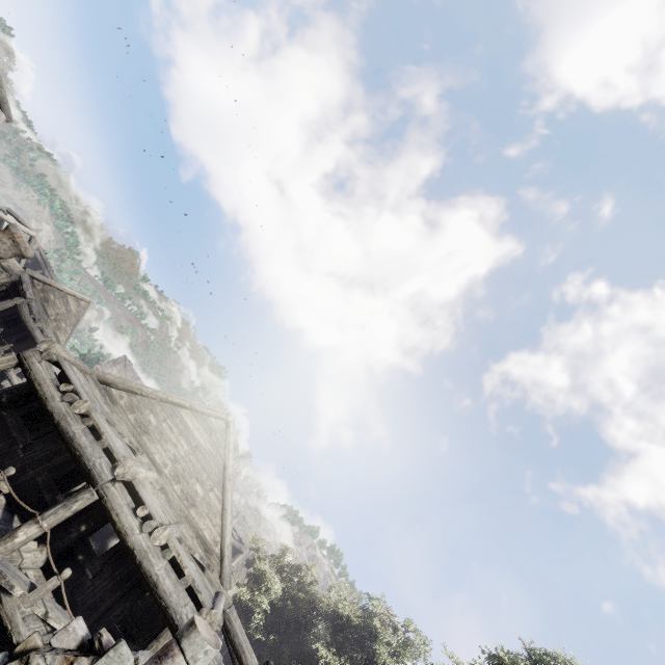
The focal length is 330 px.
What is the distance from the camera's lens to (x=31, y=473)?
9516 mm

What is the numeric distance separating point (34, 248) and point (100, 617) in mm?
46269

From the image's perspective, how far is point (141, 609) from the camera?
18984 millimetres

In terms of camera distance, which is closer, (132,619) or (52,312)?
(132,619)

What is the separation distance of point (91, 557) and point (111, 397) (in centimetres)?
491

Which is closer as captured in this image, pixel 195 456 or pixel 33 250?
pixel 195 456

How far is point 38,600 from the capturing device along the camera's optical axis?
22.8 feet

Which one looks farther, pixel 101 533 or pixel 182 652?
pixel 101 533

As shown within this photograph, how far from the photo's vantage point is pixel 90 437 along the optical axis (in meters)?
8.84

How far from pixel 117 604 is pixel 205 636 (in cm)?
723

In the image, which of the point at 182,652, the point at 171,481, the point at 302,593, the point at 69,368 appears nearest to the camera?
the point at 182,652

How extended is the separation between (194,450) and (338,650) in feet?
46.5

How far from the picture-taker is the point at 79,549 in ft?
29.7

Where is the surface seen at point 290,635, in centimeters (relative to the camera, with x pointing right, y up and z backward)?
(-235, -1688, -1853)

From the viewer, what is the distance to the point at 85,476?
27.1ft

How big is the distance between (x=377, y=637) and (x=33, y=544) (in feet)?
52.9

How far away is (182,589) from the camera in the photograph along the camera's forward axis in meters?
7.93

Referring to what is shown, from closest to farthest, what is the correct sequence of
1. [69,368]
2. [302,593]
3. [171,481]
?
[69,368], [171,481], [302,593]

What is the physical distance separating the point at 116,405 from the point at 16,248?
7.54 metres

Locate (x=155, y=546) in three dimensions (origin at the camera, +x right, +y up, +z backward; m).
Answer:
(-4.35, -5.24, -8.16)

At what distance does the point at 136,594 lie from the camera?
903 cm

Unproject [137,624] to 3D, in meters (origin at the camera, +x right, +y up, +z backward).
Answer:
(-10.91, -16.38, -18.62)

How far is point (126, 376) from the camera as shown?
3919cm
